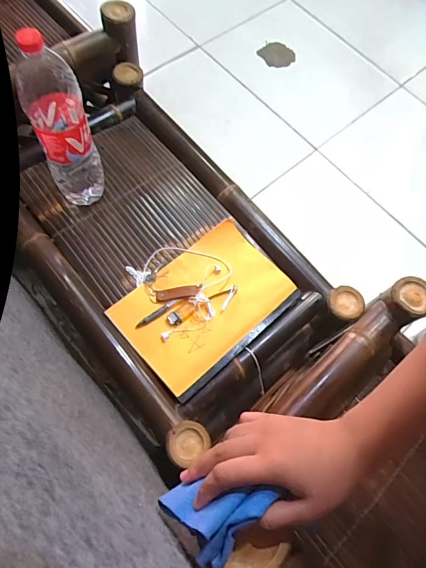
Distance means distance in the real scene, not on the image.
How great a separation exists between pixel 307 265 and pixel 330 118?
49.79 inches

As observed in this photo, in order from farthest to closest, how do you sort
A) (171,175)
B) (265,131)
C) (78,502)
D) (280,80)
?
(280,80)
(265,131)
(171,175)
(78,502)

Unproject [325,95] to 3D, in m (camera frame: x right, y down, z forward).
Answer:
(0.474, -0.794, 1.658)

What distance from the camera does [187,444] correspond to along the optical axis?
59.9 cm

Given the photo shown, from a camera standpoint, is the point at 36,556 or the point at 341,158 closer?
the point at 36,556

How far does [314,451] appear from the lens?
30.9 cm

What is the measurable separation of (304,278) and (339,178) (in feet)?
2.108

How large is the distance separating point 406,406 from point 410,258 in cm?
105.1

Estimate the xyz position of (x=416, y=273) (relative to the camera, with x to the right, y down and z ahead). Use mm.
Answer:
(641, -34, 1241)

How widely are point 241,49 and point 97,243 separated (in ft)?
4.001

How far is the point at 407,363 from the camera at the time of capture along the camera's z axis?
12.67 inches

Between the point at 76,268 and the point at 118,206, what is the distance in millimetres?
152

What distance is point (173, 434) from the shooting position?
601mm

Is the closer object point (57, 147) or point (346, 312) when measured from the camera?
point (57, 147)

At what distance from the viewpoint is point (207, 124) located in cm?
138.9

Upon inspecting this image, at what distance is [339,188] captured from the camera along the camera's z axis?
125.0 cm

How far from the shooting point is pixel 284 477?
0.300 m

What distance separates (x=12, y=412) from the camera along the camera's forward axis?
0.600 ft

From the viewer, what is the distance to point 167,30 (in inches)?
56.55

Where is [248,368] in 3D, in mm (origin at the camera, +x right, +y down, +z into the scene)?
(63, 148, 692)

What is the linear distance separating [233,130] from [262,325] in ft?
3.055

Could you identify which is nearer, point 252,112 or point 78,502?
point 78,502

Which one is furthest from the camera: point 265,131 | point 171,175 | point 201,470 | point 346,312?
point 265,131
